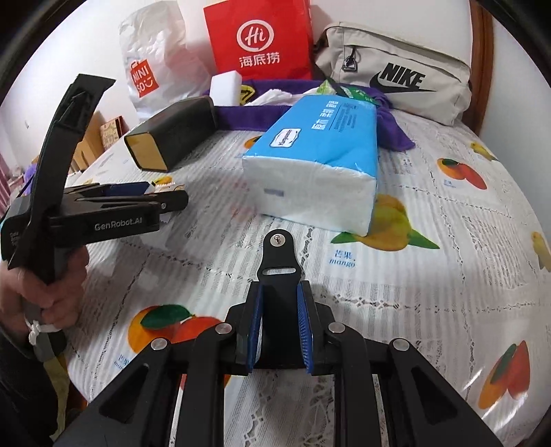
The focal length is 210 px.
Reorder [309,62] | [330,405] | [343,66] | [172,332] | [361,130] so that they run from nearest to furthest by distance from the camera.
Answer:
1. [330,405]
2. [172,332]
3. [361,130]
4. [343,66]
5. [309,62]

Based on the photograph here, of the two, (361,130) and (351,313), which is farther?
(361,130)

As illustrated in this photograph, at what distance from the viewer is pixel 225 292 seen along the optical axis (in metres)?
0.130

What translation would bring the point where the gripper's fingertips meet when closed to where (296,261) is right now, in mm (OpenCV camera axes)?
(10, -19, 8)

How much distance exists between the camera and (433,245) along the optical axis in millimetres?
134

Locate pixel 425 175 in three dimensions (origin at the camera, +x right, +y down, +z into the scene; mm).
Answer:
(162, -66, 189)

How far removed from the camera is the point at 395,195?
0.566 feet

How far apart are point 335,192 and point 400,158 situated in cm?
15.2

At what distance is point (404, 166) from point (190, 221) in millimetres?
229

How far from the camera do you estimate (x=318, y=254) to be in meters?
0.141

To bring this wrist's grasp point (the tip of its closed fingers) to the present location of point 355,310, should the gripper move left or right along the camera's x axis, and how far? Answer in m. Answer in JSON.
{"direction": "right", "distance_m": 0.043}

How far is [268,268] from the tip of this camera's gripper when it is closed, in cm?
1.8

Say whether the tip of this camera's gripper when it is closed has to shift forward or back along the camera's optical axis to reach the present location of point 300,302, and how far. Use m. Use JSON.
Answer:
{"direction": "back", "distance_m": 0.026}

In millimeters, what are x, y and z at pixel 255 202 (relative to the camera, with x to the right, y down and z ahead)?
(-20, -24, 161)

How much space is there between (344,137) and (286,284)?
10.4cm

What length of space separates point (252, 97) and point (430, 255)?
0.424m

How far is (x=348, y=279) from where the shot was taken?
0.127m

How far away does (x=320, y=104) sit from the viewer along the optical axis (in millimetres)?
177

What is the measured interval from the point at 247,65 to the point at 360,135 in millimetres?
427

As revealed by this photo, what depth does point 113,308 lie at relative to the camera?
0.123 m

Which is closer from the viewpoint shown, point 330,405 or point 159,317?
point 330,405

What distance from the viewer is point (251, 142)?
25.6 centimetres

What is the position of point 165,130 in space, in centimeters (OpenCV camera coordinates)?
(-13.9, -12.5, 20.6)

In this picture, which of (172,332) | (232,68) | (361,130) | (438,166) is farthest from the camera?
(232,68)

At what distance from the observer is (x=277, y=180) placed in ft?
0.446

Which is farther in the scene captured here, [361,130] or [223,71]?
[223,71]
